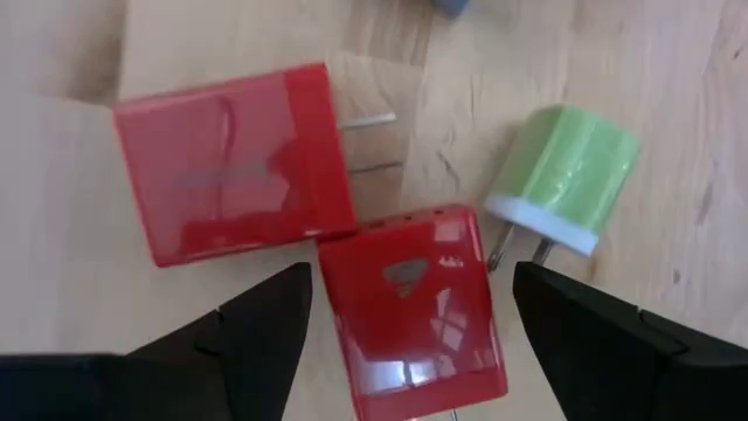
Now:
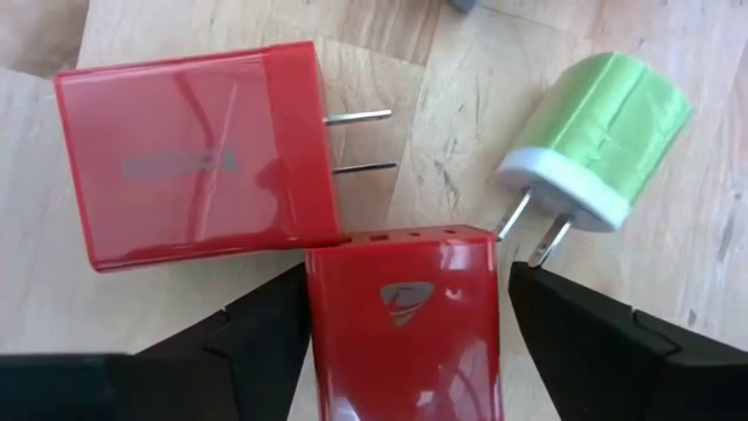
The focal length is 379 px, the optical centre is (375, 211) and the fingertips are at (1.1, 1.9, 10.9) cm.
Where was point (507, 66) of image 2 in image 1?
[497, 61]
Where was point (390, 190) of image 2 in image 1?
[399, 180]
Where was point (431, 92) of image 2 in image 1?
[430, 91]
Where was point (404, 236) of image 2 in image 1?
[401, 221]
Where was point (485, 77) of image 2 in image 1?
[478, 74]
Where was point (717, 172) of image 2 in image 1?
[695, 143]
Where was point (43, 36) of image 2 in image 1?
[88, 67]
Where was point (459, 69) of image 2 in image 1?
[454, 68]
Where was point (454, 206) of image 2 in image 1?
[455, 189]
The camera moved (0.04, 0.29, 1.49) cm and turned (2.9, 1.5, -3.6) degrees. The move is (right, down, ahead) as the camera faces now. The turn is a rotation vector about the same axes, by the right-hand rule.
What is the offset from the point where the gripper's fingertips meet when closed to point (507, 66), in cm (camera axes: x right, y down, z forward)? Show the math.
Same point in image 1: (497, 61)
Lens distortion: small
With the camera's turn undone = (497, 61) rotated by (-2.9, -1.5, 3.6) degrees = (492, 91)
Parallax in y = 91 - 66 = 25 px
Pixels from centre = 91 - 211 = -120 px
Depth = (focal length · move down - pixels from centre · move ahead) / parallax = (379 · 0.29 - (-120) · 1.49) / 25 = (109.91 - (-178.8)) / 25 = 288.71 / 25 = 11.5 cm
Right of the camera = (x - centre x) · depth / focal length = (507 - 375) · 11.5 / 379 = 4.0 cm
Down from the camera = (y - centre y) · depth / focal length = (66 - 211) · 11.5 / 379 = -4.4 cm
From the fingertips = (right, down, depth) - fingertips = (4.0, -4.4, 11.5) - (1.1, 1.9, 10.9) = (2.9, -6.3, 0.6) cm
Would the fingertips close on that exact spot? no
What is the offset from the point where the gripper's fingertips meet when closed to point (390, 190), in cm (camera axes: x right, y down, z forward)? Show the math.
Same point in image 1: (399, 180)
Lens distortion: small
With the camera's turn undone = (399, 180) rotated by (-2.9, -1.5, 3.6) degrees = (390, 201)
Parallax in y = 201 - 190 = 11 px
Pixels from centre = 201 - 211 = -10 px
Depth = (focal length · move down - pixels from centre · move ahead) / parallax = (379 · 0.29 - (-10) · 1.49) / 11 = (109.91 - (-14.9)) / 11 = 124.81 / 11 = 11.3 cm
Right of the camera = (x - centre x) · depth / focal length = (390 - 375) · 11.3 / 379 = 0.4 cm
Down from the camera = (y - centre y) · depth / focal length = (190 - 211) · 11.3 / 379 = -0.6 cm
From the fingertips = (right, down, depth) - fingertips = (0.4, -0.6, 11.3) - (1.1, 1.9, 10.9) = (-0.7, -2.5, 0.4) cm
Would the fingertips close on that exact spot? no
